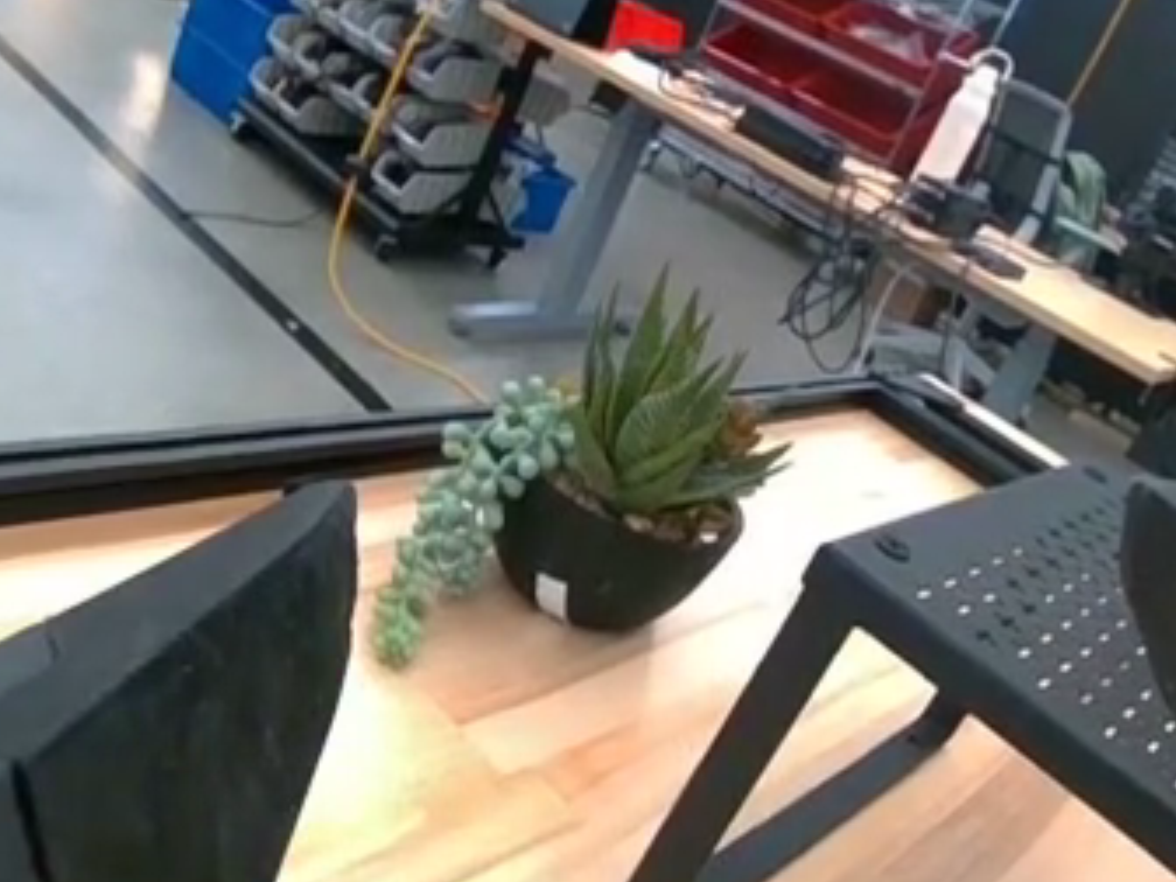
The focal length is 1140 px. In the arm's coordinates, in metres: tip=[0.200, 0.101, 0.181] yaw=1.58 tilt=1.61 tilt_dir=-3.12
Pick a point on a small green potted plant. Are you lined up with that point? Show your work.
Small green potted plant: pixel (593, 484)
Spot straight below the gripper: below the image
Error right in the image ≈ 0.023 m
Error up in the image ≈ 0.282 m
Image right, in the arm's axes = (cos(yaw), sin(yaw)) = (cos(1.58), sin(1.58)) = (-0.009, 1.000)
Image up, in the arm's axes = (-sin(yaw), cos(yaw)) = (-1.000, -0.009)
Move = error right × image right + error up × image up = 0.023 × (-0.009, 1.000) + 0.282 × (-1.000, -0.009) = (-0.282, 0.020) m
Target = tip + move = (0.200, 0.101) + (-0.282, 0.020) = (-0.082, 0.121) m
Distance to move = √((-0.282)² + 0.020²) = 0.283 m
Lined up (within 0.02 m)? 0.283 ≥ 0.02, so no
